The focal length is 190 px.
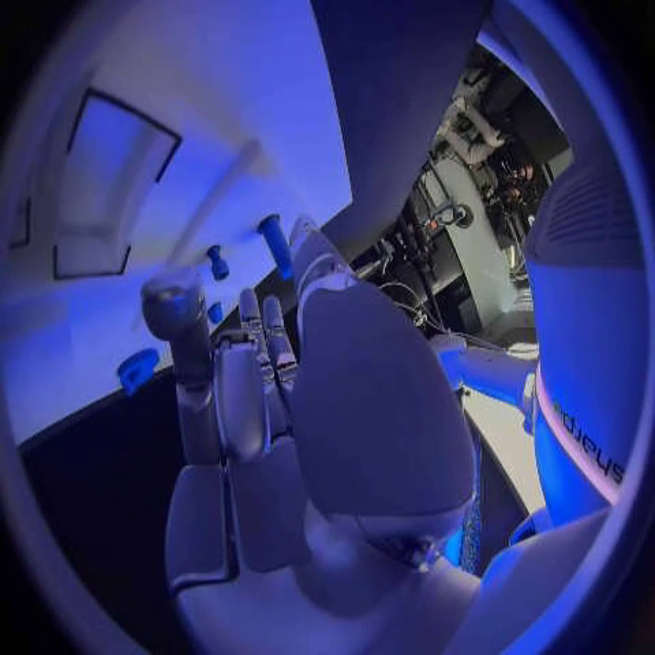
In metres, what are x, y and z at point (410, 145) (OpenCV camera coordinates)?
(0.109, -0.180, 0.169)

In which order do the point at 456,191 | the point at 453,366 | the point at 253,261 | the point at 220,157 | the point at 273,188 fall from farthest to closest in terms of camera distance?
the point at 456,191
the point at 453,366
the point at 253,261
the point at 273,188
the point at 220,157

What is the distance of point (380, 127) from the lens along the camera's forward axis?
123 mm

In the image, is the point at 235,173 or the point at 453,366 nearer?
the point at 235,173

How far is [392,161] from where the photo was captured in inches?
7.39

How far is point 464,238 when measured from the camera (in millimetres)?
2214

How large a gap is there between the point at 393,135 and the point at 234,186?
0.163 m

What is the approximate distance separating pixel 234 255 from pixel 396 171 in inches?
9.40

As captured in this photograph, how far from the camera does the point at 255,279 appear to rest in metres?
0.246

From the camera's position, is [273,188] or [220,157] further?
[273,188]

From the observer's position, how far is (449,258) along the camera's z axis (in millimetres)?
1343

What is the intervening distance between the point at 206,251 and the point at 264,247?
0.234 feet

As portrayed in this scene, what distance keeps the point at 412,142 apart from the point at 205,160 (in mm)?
228

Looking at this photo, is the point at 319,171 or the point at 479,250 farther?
the point at 479,250

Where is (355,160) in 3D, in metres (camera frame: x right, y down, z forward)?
(0.033, -0.132, 0.152)

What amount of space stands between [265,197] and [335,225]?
17.1 cm

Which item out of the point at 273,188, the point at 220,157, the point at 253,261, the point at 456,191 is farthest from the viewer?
the point at 456,191

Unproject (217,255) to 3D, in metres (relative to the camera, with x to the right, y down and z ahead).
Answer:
(-0.081, -0.044, 0.125)

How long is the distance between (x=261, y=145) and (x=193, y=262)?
0.088 metres

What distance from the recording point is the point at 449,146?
6.388 feet

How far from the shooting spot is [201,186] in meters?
0.078

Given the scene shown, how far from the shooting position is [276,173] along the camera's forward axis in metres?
0.111

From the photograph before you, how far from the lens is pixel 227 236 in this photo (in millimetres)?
127
